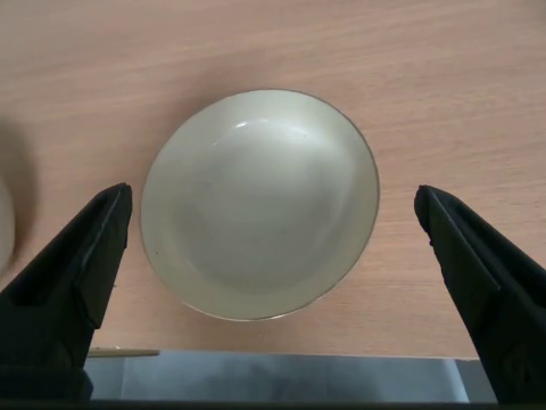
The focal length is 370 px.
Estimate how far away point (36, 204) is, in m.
0.29
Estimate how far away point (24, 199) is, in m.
0.29
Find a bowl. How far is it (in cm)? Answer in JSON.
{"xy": [262, 194], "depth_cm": 23.0}
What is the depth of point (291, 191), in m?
0.23
